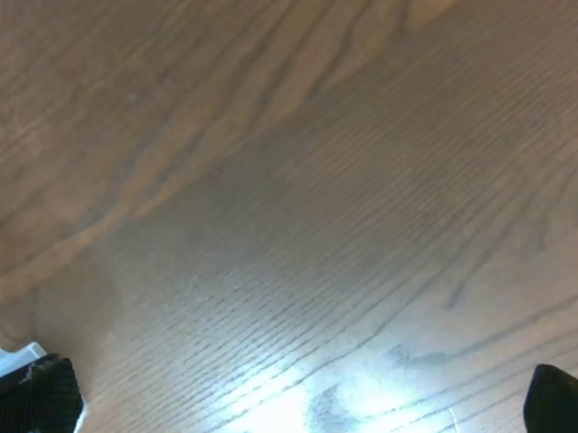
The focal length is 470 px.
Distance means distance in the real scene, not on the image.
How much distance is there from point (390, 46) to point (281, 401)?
0.261 m

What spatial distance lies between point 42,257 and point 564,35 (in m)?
0.382

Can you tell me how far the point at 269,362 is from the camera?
338 millimetres

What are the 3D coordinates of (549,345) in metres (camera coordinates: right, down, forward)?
(0.194, 0.096, 0.342)

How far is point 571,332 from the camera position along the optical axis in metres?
0.341

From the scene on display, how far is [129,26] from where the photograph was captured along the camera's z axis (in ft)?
0.989

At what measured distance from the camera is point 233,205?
320mm

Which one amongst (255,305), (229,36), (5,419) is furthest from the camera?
(255,305)

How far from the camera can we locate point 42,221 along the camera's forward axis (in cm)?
31.9

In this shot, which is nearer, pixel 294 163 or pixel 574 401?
pixel 574 401

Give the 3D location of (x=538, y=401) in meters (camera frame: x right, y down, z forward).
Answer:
(0.049, 0.036, 0.089)

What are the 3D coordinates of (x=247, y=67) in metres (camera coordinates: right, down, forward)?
(-0.027, -0.097, 0.307)

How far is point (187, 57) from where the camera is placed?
1.000 feet

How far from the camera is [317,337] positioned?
0.336 metres

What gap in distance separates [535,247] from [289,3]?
23.8cm

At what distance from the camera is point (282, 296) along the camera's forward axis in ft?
1.086

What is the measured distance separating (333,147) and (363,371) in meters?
0.164

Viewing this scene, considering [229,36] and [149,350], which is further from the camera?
[149,350]

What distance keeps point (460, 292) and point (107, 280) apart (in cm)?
24.9

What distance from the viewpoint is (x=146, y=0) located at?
29.9 centimetres

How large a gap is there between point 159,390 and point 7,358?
10.9 cm

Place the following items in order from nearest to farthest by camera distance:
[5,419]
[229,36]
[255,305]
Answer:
[5,419] < [229,36] < [255,305]

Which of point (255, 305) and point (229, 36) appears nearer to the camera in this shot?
point (229, 36)
